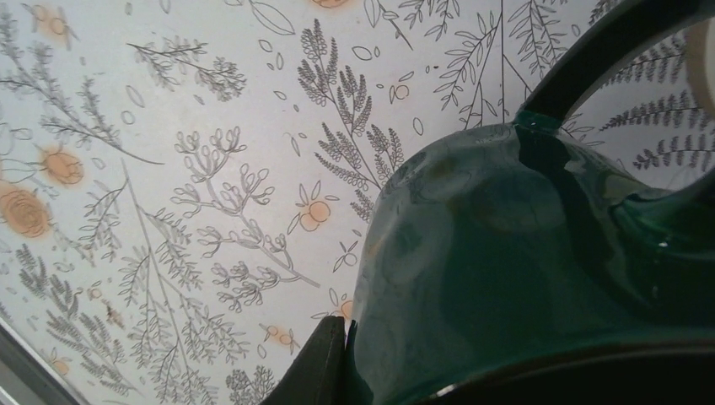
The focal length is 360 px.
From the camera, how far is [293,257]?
0.615ft

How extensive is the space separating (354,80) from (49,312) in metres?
0.227

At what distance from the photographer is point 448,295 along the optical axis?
6.5 centimetres

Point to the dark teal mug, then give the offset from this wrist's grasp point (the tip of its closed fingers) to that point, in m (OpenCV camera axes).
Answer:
[523,254], offset (0.028, -0.025, -0.030)

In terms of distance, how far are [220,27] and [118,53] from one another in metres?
0.051

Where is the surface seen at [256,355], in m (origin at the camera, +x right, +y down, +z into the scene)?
(-0.060, 0.087, 0.210)

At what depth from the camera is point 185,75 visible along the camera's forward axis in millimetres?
164

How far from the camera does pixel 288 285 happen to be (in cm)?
19.3

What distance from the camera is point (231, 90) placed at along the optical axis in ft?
0.539

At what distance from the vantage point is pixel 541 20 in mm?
144

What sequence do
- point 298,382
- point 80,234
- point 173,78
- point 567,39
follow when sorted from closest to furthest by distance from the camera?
point 298,382 → point 567,39 → point 173,78 → point 80,234

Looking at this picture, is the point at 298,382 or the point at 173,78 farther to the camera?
the point at 173,78

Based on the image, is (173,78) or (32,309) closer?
(173,78)

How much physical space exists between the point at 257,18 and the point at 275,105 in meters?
0.036

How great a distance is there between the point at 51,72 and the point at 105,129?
34 mm

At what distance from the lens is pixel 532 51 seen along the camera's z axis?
147 millimetres

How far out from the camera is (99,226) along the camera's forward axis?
194 mm

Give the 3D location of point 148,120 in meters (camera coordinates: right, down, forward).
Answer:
(-0.101, -0.041, 0.173)
